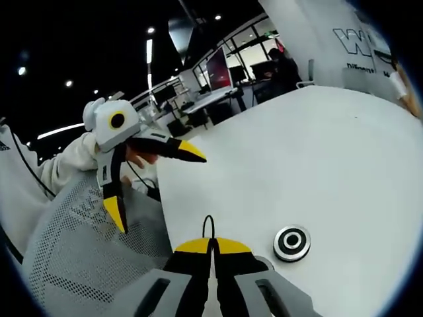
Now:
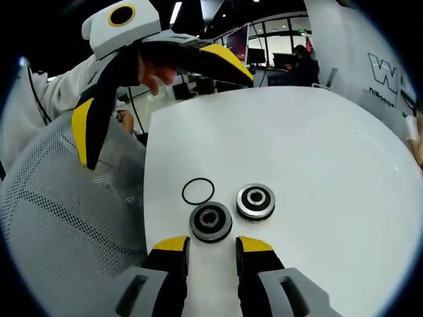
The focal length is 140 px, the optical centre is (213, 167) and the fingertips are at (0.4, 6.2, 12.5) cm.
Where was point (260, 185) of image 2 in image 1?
[294, 226]
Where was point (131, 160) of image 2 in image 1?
[149, 220]
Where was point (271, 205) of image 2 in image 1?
[307, 243]
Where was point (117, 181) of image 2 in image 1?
[143, 246]
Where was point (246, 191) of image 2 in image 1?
[282, 236]
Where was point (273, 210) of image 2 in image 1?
[310, 245]
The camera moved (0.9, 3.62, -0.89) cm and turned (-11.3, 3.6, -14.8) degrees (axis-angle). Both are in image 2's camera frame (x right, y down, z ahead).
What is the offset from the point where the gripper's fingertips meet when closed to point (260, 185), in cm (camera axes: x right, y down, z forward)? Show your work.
In image 1: (294, 226)
Lens distortion: too large to triangulate
Estimated depth: about 15.2 cm
Right of the camera: about 5.4 cm
Down from the camera: about 2.0 cm
From the fingertips = (right, down, depth) - fingertips = (5.4, 2.0, 15.2) - (0.4, 6.2, 12.5) = (5.0, -4.2, 2.7) cm
Between the fingers? no
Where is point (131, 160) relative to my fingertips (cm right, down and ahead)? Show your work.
In image 1: (149, 220)
Lens distortion: too large to triangulate
Estimated depth: about 24.9 cm
Right of the camera: about -16.4 cm
Down from the camera: about -1.6 cm
From the fingertips = (right, down, depth) - fingertips = (-16.4, -1.6, 24.9) - (0.4, 6.2, 12.5) = (-16.8, -7.8, 12.4) cm
Between the fingers? no
